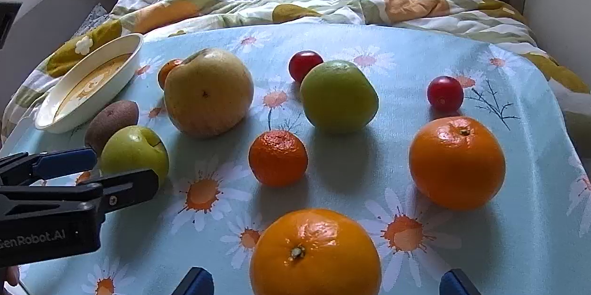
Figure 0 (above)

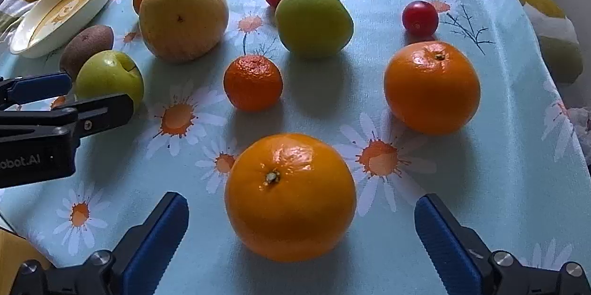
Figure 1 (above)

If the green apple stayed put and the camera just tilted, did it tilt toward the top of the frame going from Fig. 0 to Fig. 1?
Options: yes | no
no
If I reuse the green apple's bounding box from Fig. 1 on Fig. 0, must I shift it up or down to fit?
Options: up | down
down
